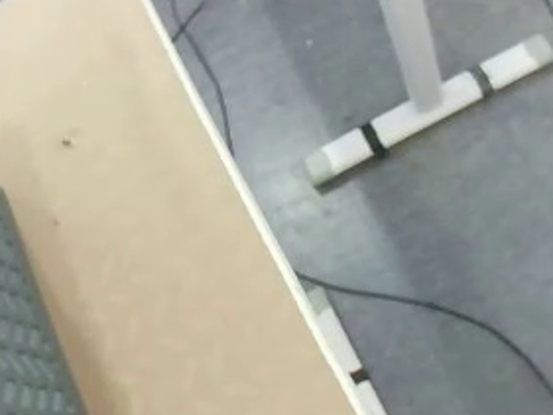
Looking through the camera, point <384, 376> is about 1166 mm away.
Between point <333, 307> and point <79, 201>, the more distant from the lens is point <333, 307>.
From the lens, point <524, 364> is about 1097 mm away.
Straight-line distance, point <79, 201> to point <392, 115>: 996 mm.
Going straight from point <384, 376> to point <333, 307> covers 152 mm.
